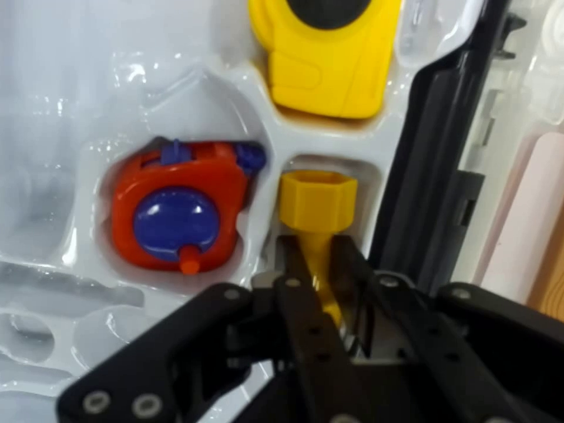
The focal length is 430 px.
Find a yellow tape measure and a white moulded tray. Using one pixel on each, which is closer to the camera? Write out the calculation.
Yellow tape measure: at (328, 76), depth ≈ 13.7 cm
White moulded tray: at (34, 194), depth ≈ 17.6 cm
Comparison: 13.7 < 17.6
Closer to the camera: yellow tape measure
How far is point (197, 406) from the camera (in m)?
0.11
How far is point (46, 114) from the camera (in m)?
0.17
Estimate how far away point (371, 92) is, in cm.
13.8
